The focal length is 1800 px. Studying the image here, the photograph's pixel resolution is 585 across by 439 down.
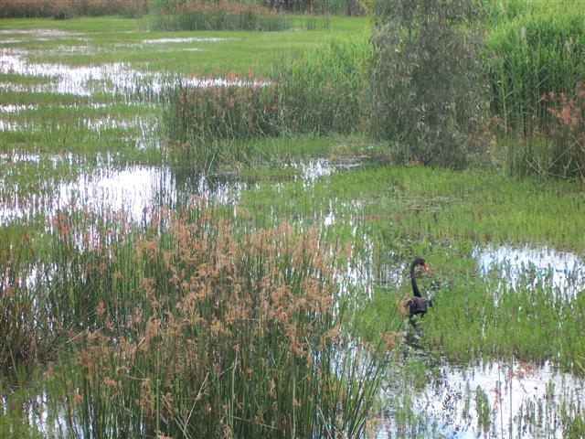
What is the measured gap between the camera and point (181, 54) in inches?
2201

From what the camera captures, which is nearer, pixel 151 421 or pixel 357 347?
pixel 151 421

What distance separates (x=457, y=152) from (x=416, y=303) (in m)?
12.0

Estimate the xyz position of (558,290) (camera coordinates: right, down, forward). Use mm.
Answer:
(2314, 615, 15672)

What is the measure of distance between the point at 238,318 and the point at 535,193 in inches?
517

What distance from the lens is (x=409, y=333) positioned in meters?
14.8

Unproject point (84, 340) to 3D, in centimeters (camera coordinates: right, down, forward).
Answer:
(-160, 93, 1391)

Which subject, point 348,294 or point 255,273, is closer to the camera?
point 255,273

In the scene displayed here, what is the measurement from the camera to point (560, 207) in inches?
858

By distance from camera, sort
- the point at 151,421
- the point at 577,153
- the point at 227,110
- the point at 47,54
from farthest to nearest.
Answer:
the point at 47,54, the point at 227,110, the point at 577,153, the point at 151,421

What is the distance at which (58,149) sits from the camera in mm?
30062

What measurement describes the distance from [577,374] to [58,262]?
4.52 meters

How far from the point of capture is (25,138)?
31.5m

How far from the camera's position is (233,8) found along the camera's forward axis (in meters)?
77.2

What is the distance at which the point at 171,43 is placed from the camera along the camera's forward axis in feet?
213

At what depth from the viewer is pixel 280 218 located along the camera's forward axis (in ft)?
67.5

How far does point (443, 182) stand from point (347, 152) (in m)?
5.11

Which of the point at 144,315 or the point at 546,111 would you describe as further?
the point at 546,111

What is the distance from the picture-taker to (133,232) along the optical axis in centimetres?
1591

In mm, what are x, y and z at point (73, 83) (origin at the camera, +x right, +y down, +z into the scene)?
(-5602, -3474, 46187)

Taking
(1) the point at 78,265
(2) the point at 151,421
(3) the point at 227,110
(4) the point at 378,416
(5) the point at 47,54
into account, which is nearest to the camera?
(2) the point at 151,421

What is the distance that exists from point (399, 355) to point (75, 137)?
61.8 feet

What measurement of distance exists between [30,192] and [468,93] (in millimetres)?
7203
